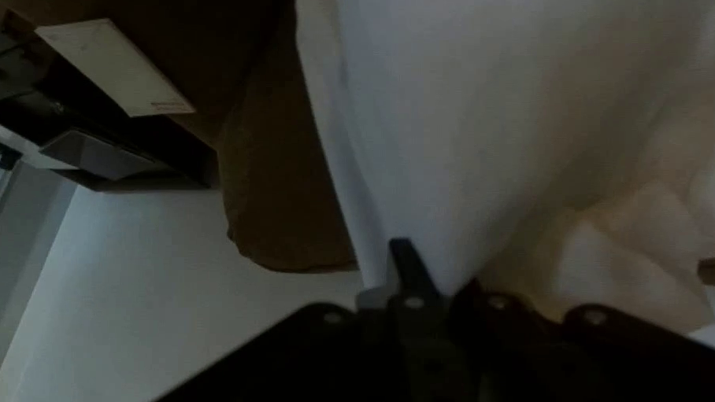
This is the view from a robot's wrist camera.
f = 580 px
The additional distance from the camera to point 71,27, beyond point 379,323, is 55.4 cm.
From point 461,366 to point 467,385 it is 0.5 cm.
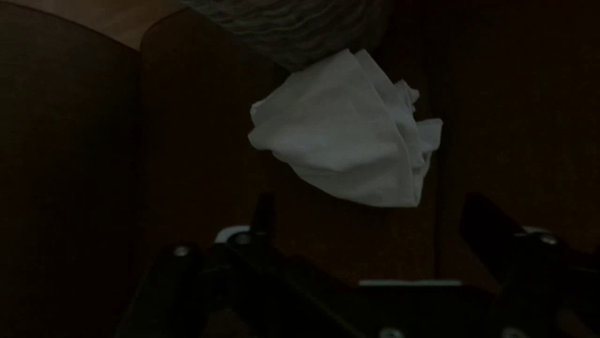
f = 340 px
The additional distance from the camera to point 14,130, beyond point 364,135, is 11.1 cm.
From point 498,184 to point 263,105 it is 32.2 cm.
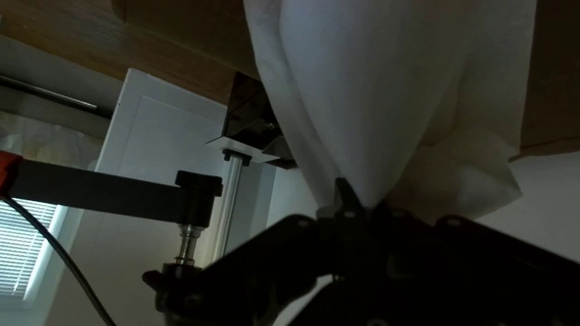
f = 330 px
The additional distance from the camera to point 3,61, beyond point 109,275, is 52.0 cm.
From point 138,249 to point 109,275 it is 18.7 cm.
